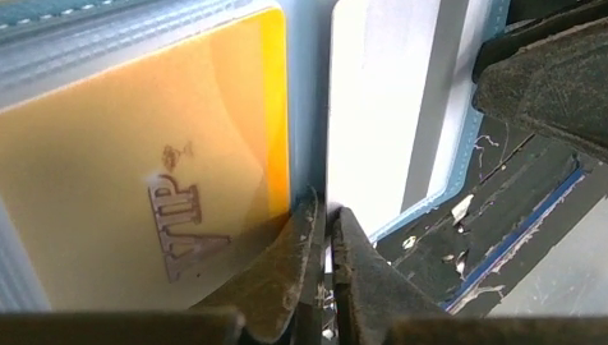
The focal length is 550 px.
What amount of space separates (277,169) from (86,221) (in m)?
0.042

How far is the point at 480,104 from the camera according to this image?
0.146 m

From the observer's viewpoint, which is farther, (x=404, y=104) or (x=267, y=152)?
(x=404, y=104)

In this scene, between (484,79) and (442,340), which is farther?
(484,79)

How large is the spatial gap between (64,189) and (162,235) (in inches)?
0.97

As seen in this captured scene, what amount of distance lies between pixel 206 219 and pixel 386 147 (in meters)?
0.056

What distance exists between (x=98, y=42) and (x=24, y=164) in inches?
0.90

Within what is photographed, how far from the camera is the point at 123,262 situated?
11.2cm

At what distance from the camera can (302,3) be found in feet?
0.355

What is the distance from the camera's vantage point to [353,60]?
12.3cm

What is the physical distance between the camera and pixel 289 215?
5.46 inches

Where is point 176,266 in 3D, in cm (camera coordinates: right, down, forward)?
(-2.7, 2.0, 12.2)

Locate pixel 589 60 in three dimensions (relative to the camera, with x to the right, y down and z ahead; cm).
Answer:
(6.8, -2.7, 12.6)

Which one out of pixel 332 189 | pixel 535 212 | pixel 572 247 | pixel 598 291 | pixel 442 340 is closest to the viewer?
pixel 442 340

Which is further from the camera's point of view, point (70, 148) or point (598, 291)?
point (598, 291)

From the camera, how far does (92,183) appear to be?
0.321 ft

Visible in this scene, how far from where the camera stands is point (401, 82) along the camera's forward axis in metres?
0.140

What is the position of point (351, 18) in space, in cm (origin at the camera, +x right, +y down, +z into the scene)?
(1.0, -3.3, 11.6)

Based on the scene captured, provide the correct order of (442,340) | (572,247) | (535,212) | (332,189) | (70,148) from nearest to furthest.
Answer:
(442,340)
(70,148)
(332,189)
(535,212)
(572,247)

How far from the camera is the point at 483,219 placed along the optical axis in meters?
0.239

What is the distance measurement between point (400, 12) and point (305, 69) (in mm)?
27

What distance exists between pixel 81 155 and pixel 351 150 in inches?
2.69

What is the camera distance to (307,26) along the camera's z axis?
0.112 metres
